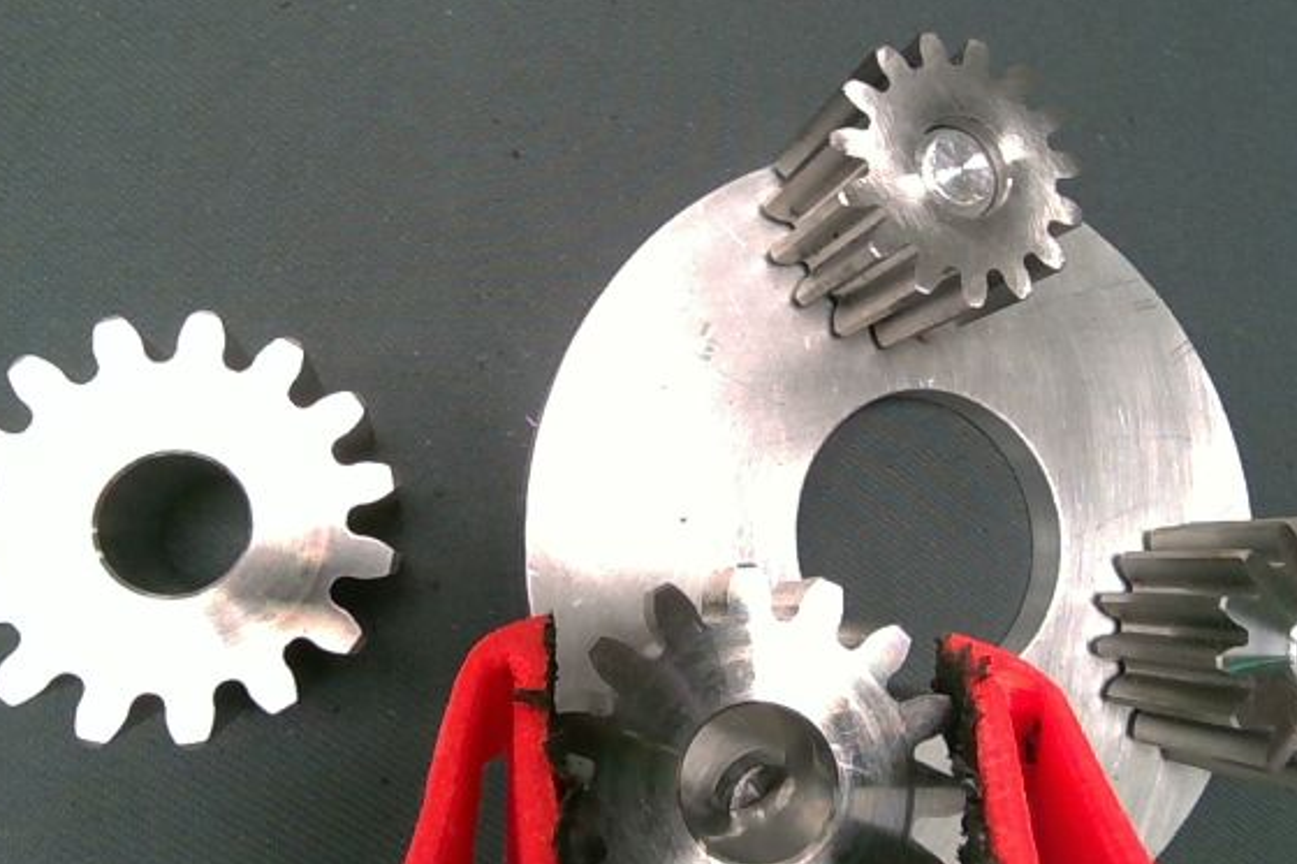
Operator: Find the true width of the smaller gear at [927, 214]. Use cm.
Robot: 4.5
Operator: Judging from the image, how far is the larger gear at [151, 415] from the smaller gear at [927, 214], in cm?
Robot: 10.7
